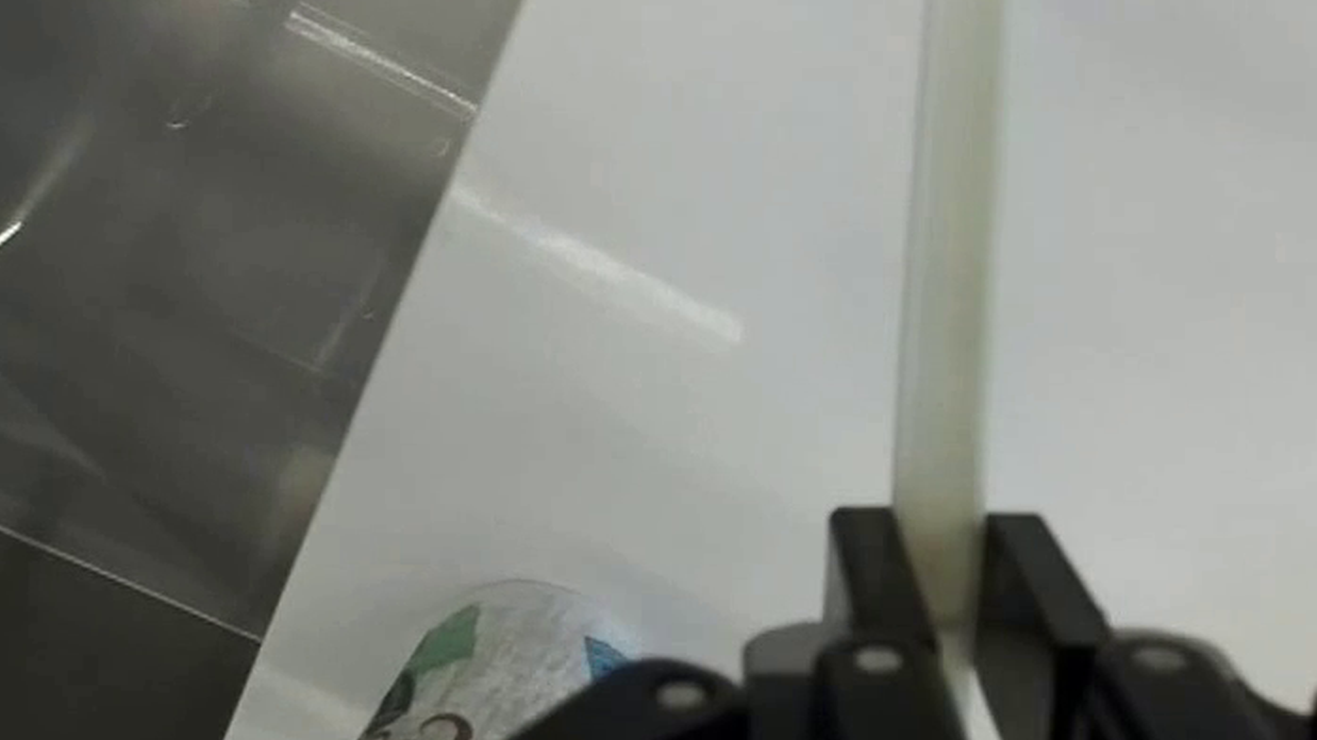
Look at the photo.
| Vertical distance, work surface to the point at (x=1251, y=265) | 0.0 cm. |
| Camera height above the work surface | 28.8 cm. |
